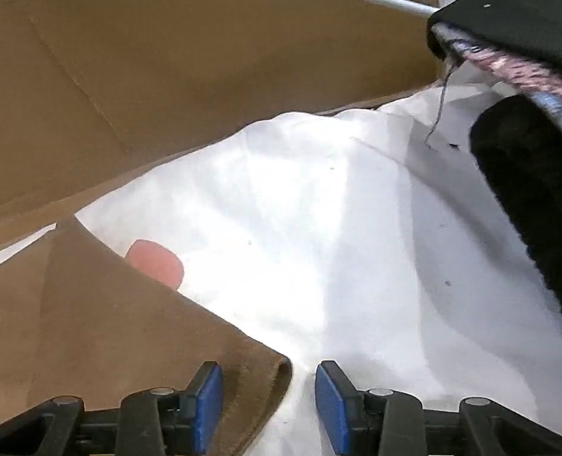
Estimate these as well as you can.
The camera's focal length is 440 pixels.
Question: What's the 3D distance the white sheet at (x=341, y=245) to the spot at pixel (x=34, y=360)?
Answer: 16.3 centimetres

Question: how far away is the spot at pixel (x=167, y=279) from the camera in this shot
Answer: 21.1 centimetres

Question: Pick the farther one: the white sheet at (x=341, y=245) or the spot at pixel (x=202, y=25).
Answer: The spot at pixel (x=202, y=25)

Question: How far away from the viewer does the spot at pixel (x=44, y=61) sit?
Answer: 26.5 centimetres

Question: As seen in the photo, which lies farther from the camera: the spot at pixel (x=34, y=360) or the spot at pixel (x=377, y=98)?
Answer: The spot at pixel (x=377, y=98)

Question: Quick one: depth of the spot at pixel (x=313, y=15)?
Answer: 23.8 centimetres

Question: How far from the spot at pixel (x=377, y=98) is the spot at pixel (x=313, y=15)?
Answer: 6.9 centimetres

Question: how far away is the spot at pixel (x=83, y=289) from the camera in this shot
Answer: 21.8 centimetres

